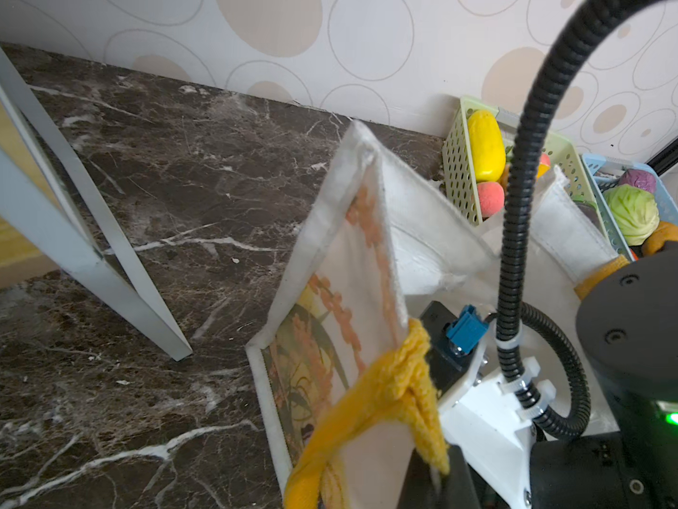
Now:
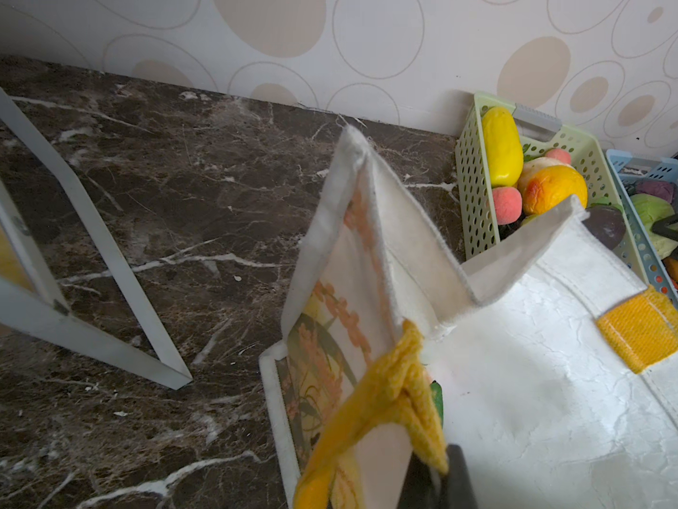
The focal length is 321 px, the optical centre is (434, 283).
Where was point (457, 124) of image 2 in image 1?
[444, 126]
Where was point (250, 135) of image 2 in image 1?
[247, 128]
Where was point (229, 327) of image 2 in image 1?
[227, 305]
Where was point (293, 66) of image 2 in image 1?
[289, 65]
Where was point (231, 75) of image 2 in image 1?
[230, 72]
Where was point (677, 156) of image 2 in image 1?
[648, 162]
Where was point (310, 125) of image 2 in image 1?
[305, 121]
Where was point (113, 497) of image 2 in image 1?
[115, 459]
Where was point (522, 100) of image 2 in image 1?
[504, 105]
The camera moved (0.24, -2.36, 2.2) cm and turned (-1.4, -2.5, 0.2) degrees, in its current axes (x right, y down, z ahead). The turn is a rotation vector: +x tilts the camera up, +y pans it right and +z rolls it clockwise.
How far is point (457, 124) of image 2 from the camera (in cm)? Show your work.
Match in image 1: (444, 126)
Lens distortion: small, but non-square pixels can throw off triangulation
Depth ~ 49.7 cm
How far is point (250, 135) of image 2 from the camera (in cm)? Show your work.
Match in image 1: (247, 128)
Lens distortion: small, but non-square pixels can throw off triangulation
Depth ~ 36.0 cm
